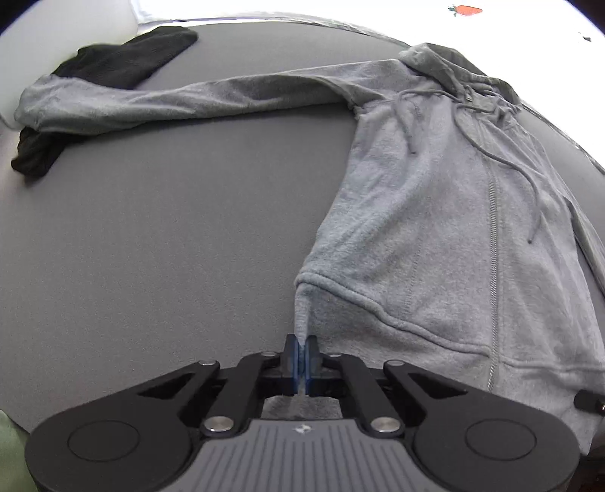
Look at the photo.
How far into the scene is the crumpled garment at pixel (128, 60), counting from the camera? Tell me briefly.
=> The distance from the camera to the crumpled garment at pixel (128, 60) is 11.7 in.
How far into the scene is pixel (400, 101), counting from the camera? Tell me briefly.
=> The distance from the camera to pixel (400, 101) is 12.1 in.
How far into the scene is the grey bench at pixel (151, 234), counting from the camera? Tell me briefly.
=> The distance from the camera to the grey bench at pixel (151, 234) is 8.2 in.
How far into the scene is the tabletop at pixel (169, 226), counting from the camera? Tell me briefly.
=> The distance from the camera to the tabletop at pixel (169, 226) is 8.4 in.
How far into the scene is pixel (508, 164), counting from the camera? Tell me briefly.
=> The distance from the camera to pixel (508, 164) is 11.3 in.
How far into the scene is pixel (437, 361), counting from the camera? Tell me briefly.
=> The distance from the camera to pixel (437, 361) is 6.7 in.
